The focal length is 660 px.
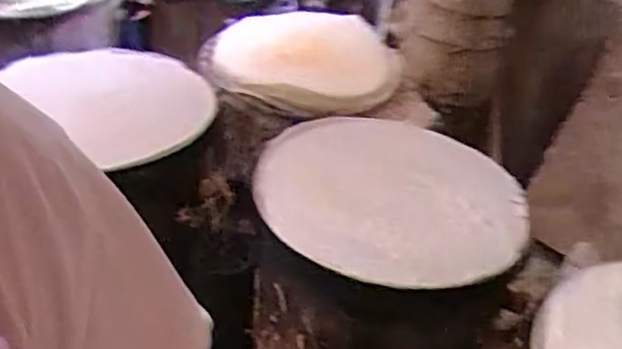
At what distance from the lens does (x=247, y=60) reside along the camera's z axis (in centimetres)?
146.3

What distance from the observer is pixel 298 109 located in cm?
119.5

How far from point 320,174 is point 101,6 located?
3.596ft

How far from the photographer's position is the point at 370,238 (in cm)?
82.5

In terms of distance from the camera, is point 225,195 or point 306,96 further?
point 306,96

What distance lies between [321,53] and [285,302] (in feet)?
2.314

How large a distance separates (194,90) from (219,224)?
232 millimetres

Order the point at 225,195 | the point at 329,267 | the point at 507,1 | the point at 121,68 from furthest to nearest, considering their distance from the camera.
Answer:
the point at 507,1 → the point at 121,68 → the point at 225,195 → the point at 329,267

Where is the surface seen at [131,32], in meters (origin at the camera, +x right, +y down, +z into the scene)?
(-0.513, -0.405, 1.880)

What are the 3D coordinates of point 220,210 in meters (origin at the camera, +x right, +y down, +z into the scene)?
(-0.143, 0.057, 1.049)

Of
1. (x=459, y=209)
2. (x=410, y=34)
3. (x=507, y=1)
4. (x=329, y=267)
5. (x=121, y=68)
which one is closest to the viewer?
(x=329, y=267)

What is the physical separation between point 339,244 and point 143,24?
49.96 inches

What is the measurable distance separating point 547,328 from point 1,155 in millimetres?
627

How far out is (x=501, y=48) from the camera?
1.681 m

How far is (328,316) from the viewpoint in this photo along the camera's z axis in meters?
0.861

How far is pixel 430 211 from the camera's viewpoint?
0.887 m

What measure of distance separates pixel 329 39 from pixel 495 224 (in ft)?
2.300

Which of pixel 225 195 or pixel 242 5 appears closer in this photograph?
pixel 225 195

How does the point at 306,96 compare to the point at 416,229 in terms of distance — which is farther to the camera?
the point at 306,96

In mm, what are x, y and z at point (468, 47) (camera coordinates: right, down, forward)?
(408, -328, 1703)

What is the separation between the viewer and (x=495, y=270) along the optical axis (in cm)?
79.9

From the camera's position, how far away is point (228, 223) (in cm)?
104.4

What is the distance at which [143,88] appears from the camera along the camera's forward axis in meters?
1.135
